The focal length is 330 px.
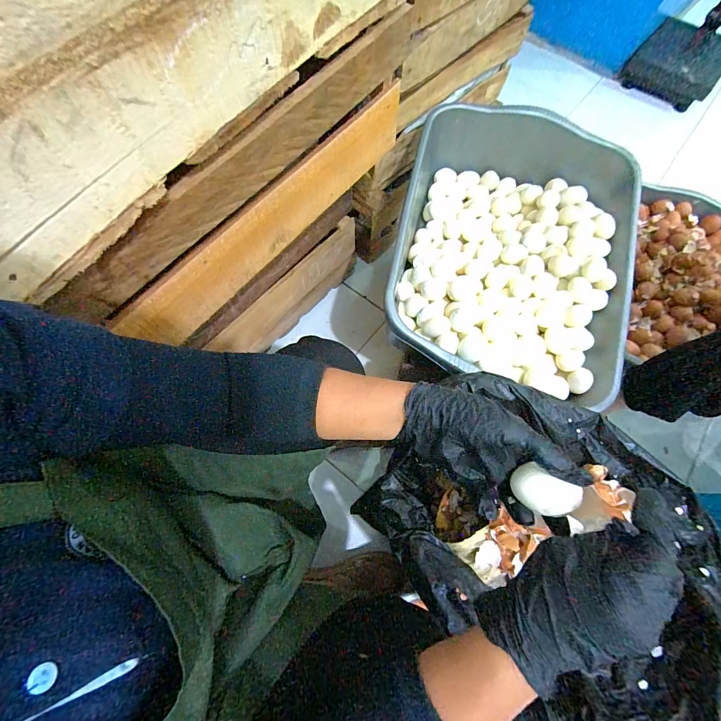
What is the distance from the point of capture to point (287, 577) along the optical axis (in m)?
0.367

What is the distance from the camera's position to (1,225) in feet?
0.735

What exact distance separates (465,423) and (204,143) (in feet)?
1.119

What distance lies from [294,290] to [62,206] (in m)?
0.557

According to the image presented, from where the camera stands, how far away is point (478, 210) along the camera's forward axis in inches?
29.44

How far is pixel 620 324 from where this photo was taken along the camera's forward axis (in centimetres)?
61.7

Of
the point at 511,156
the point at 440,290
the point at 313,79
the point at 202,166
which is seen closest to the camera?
the point at 202,166

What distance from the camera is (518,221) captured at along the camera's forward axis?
2.511 feet

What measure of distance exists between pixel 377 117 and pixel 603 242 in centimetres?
49.9

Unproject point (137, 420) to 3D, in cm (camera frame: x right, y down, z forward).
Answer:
(-19.5, 5.2, 29.2)

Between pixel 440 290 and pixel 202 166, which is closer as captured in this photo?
pixel 202 166

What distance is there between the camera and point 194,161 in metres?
0.310

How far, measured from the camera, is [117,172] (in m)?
0.264

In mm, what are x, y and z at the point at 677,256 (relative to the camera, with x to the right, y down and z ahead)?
(800, -263, 841)

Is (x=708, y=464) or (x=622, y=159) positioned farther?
(x=708, y=464)

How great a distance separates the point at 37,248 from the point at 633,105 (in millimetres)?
1934

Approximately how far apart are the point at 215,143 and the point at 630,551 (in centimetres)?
46.0

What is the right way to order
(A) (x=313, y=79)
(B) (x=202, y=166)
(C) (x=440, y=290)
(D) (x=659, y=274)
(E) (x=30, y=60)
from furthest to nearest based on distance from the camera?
(D) (x=659, y=274) > (C) (x=440, y=290) > (A) (x=313, y=79) > (B) (x=202, y=166) > (E) (x=30, y=60)

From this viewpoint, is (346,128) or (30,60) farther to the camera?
(346,128)

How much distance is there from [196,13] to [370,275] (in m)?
0.734

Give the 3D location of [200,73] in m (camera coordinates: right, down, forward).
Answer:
(-0.130, -0.234, 0.272)

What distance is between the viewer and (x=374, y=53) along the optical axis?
39.6 cm

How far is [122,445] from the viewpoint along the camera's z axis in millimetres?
291
